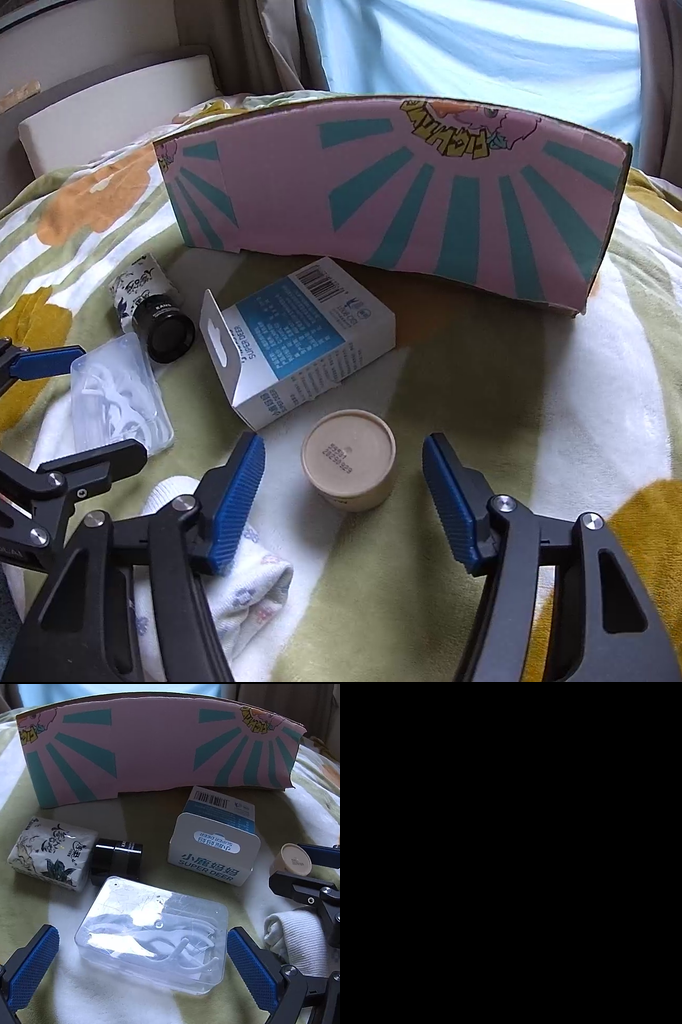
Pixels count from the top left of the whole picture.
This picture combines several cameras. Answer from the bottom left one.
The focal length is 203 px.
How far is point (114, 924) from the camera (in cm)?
10.9
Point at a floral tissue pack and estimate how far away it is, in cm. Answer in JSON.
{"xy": [51, 853], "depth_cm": 13.2}
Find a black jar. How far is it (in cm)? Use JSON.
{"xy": [117, 860], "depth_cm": 13.2}
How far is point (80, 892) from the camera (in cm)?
13.9
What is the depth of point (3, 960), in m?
0.098
